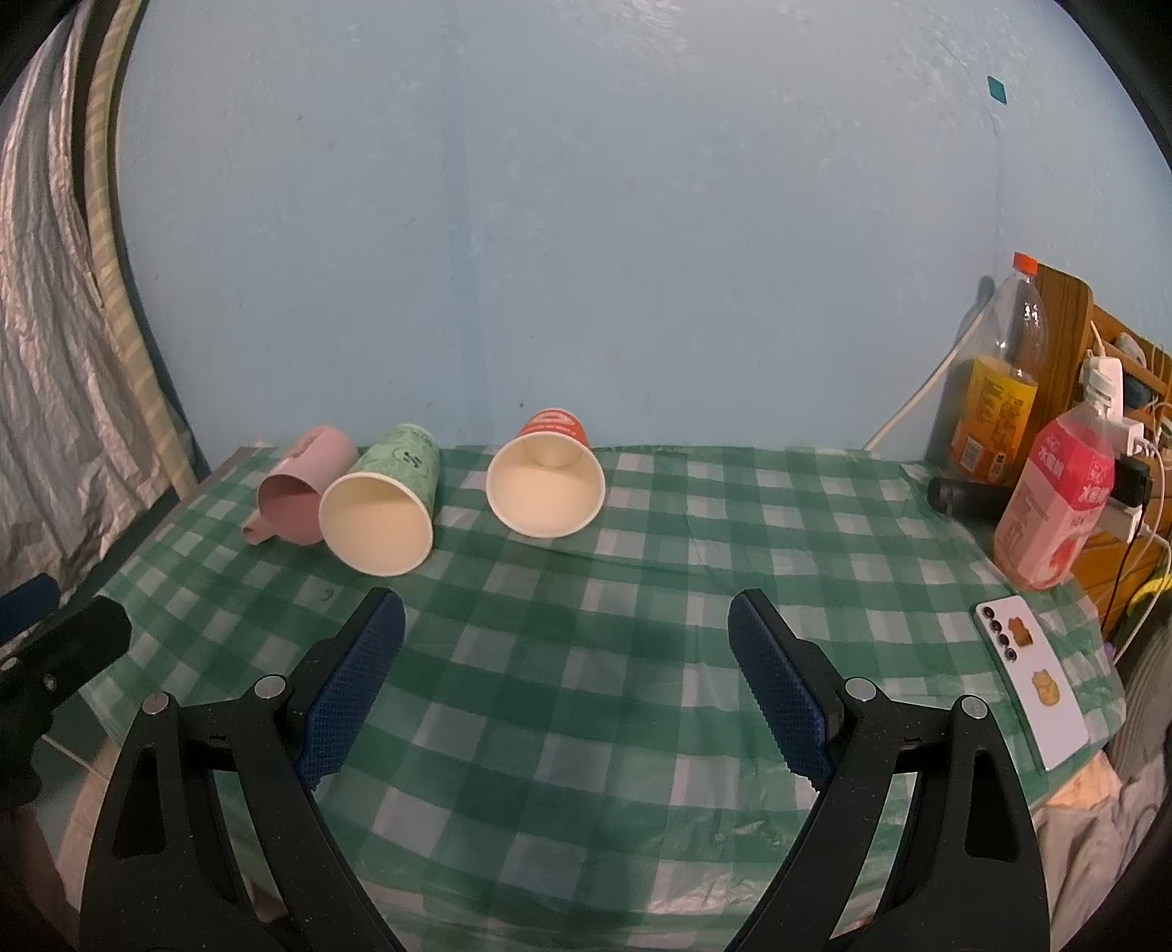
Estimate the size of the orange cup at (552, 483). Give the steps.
Actual span ≈ 8.6 cm
Edges: (510, 441), (590, 521)
Span in pixels = √((590 − 510)² + (521 − 441)²) = 113 px
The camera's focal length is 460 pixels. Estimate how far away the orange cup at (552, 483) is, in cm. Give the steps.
Depth = focal length × actual span ÷ span in pixels = 460 × 8.6 ÷ 113 = 35.0 cm
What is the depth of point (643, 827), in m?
0.17
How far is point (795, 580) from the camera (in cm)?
30.0
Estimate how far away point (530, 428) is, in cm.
36.2
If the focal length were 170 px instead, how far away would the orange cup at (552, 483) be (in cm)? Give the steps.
Depth = focal length × actual span ÷ span in pixels = 170 × 8.6 ÷ 113 = 12.9 cm
